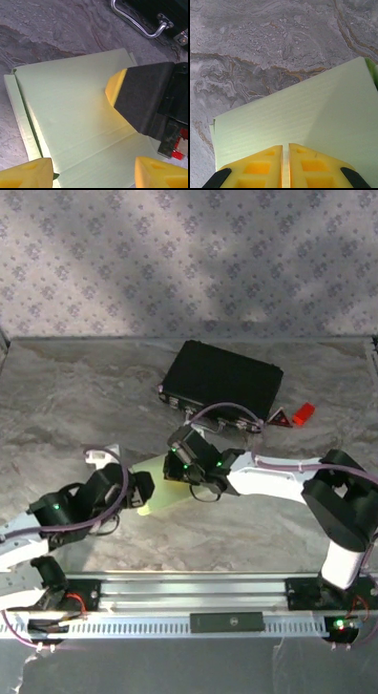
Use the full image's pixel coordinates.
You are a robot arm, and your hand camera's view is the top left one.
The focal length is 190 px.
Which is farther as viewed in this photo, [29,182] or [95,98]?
[95,98]

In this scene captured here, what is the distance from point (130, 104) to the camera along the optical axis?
157 millimetres

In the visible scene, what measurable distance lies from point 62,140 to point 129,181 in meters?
0.073

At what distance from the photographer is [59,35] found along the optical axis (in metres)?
0.258

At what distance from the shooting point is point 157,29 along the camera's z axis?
0.330m

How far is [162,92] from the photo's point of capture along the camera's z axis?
0.145 metres

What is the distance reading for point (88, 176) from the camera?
16.2 centimetres

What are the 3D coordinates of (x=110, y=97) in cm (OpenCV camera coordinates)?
(1.5, 0.3, 17.2)

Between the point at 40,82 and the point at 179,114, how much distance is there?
119 mm

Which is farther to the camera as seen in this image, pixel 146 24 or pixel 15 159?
pixel 146 24

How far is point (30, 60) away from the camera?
0.753ft

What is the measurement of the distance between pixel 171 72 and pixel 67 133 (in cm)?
10.0

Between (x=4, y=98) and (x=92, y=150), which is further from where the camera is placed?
(x=4, y=98)

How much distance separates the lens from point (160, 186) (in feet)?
0.206

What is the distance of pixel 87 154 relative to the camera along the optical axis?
0.552ft

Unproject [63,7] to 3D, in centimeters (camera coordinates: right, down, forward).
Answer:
(-4.3, -12.4, 27.3)

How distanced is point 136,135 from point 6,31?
191 mm

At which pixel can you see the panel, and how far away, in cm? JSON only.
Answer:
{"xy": [74, 125], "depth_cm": 17.4}
